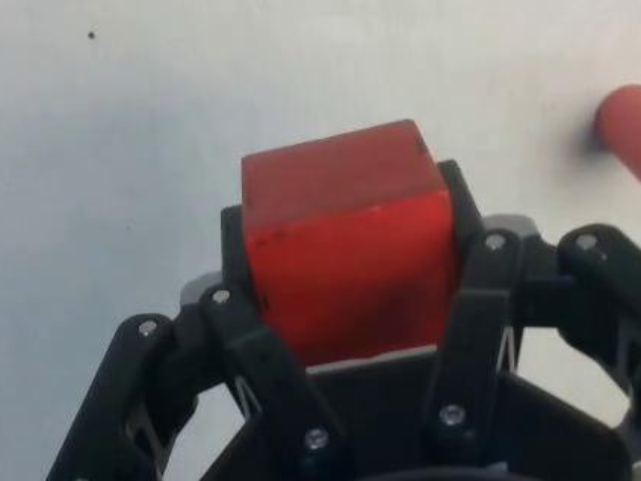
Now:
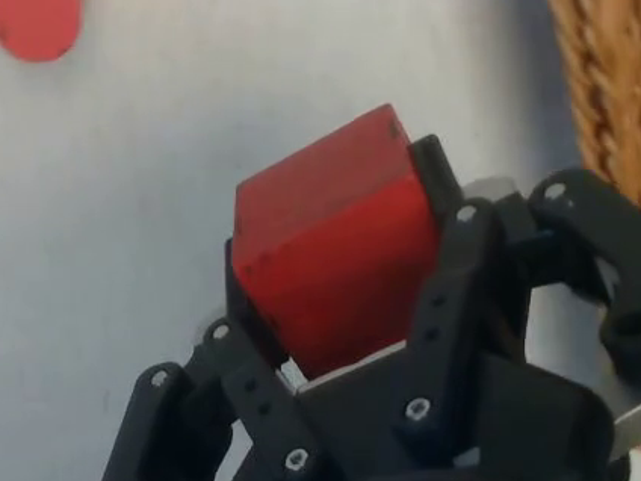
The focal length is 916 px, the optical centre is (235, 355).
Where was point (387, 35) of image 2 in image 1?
out of view
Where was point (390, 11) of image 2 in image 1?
out of view
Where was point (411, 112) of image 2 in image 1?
out of view
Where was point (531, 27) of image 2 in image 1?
out of view
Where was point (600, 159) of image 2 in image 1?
out of view
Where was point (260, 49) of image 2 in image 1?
out of view
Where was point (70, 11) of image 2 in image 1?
out of view
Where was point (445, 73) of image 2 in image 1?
out of view
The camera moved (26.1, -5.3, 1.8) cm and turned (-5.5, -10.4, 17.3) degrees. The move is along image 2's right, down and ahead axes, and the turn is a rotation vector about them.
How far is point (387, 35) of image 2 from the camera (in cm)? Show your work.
Match in image 1: out of view, so can't triangulate
Estimated depth ~ 35.6 cm
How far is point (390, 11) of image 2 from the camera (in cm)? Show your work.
Match in image 1: out of view, so can't triangulate
Estimated depth ~ 35.1 cm
